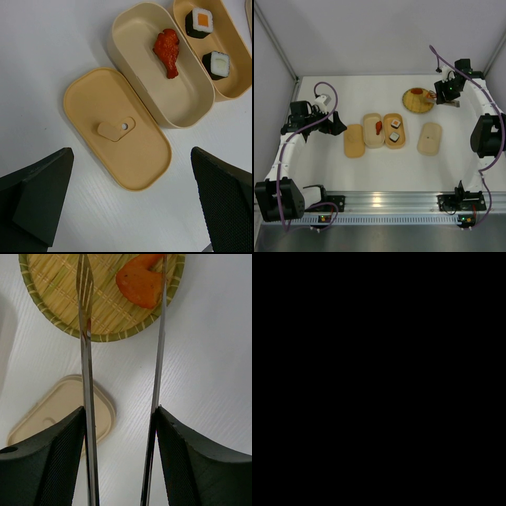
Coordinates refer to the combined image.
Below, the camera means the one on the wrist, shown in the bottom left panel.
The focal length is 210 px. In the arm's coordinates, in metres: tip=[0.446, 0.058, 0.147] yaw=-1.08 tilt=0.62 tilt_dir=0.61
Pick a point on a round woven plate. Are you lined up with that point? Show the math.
Round woven plate: pixel (56, 285)
Going straight down, the gripper lands at: (128, 372)
Offset right in the picture: about -0.084 m
Offset up in the picture: about 0.102 m
Picture right, in the arm's axes = (cos(yaw), sin(yaw)) = (cos(-1.08), sin(-1.08)) = (0.471, -0.882)
Picture up, in the arm's axes = (-sin(yaw), cos(yaw)) = (0.882, 0.471)
Move = offset right * picture right + offset up * picture up = -0.084 * (0.471, -0.882) + 0.102 * (0.882, 0.471) = (0.050, 0.122) m
Goal = tip + move = (0.446, 0.058) + (0.050, 0.122) = (0.496, 0.180) m
Distance to move = sqrt(0.050^2 + 0.122^2) = 0.132 m
Lined up (within 0.02 m)? 0.132 >= 0.02, so no
